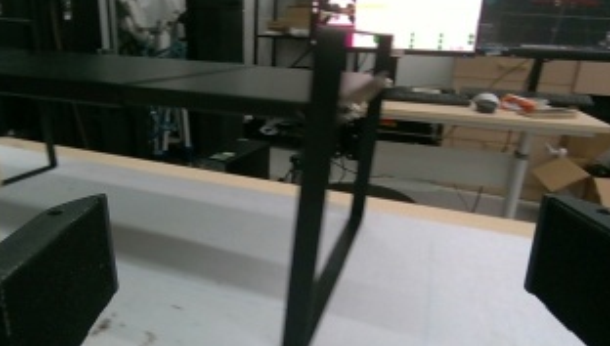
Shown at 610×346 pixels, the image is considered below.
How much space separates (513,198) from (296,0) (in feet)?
7.43

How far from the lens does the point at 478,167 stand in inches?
68.95

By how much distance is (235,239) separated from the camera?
37.7cm

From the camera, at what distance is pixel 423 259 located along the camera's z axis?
0.37m

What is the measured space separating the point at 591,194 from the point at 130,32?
98.60 inches

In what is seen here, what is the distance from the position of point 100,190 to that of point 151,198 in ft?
0.21

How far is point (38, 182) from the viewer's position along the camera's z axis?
1.571 feet

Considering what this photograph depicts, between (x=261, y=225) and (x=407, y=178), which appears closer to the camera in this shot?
(x=261, y=225)

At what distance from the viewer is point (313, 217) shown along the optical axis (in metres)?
0.21

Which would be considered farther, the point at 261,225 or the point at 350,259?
the point at 261,225

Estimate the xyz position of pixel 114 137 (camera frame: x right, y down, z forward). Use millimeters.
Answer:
(-904, -166, 1964)

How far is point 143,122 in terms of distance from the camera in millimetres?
2219

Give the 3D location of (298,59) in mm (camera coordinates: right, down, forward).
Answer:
(-60, -888, 3359)

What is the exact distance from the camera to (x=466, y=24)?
1.51m

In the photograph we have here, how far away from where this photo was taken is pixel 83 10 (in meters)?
2.19

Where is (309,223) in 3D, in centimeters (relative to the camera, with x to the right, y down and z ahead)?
(0.2, 2.6, 21.5)

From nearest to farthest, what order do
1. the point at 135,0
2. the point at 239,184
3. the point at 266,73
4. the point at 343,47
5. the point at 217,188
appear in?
the point at 343,47
the point at 266,73
the point at 217,188
the point at 239,184
the point at 135,0

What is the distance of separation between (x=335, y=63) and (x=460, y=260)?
0.25 m

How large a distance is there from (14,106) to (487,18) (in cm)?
189.8

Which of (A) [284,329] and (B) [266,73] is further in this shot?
(B) [266,73]

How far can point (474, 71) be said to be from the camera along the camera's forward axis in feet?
7.61

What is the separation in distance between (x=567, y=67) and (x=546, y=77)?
0.10 m

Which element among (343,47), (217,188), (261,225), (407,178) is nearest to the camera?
(343,47)
